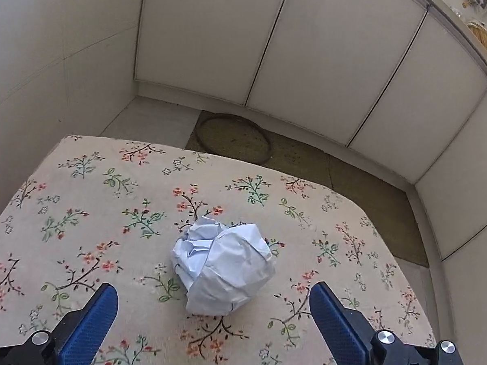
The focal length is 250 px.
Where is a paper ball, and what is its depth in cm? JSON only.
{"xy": [224, 268], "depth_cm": 15.8}
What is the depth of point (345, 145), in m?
0.80
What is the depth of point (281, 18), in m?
0.51
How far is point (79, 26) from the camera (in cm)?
34.8
